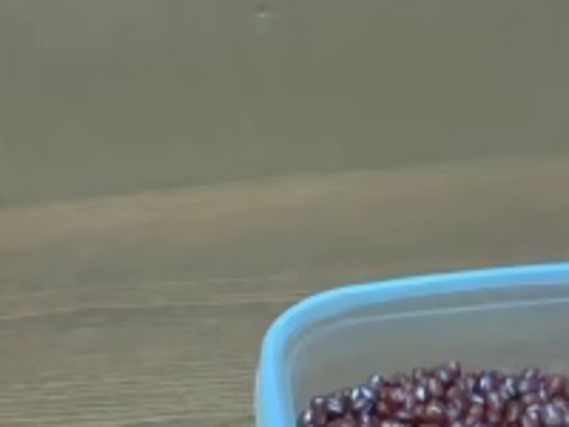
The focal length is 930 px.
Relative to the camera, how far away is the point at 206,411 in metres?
0.407

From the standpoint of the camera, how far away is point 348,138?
62.5 centimetres

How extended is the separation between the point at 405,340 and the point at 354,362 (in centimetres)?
2.1

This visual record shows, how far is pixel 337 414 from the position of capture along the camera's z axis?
1.098ft

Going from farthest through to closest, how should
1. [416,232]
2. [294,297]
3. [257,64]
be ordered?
[257,64] > [416,232] > [294,297]

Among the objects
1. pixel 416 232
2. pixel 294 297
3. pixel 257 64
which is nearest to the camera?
pixel 294 297

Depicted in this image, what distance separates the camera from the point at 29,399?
1.382 ft

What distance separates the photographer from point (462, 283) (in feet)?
1.152

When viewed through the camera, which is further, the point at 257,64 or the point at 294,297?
the point at 257,64

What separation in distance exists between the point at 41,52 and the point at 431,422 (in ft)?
1.231

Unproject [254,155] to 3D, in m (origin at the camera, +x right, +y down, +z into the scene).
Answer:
(-0.022, -0.039, 0.624)

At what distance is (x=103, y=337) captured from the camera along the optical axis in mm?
467

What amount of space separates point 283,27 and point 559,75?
0.576ft

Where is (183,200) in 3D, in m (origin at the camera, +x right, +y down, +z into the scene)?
(-0.068, -0.008, 0.610)

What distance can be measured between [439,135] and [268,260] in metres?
0.166

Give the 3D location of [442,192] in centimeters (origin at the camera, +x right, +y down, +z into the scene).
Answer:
(9.3, -1.3, 59.2)

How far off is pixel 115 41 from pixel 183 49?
0.145 ft

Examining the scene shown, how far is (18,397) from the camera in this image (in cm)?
42.4

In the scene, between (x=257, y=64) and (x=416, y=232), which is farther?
(x=257, y=64)

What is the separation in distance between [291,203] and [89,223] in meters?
0.130

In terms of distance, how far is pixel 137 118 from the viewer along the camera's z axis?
1.993 ft

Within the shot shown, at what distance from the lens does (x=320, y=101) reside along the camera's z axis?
2.010 feet
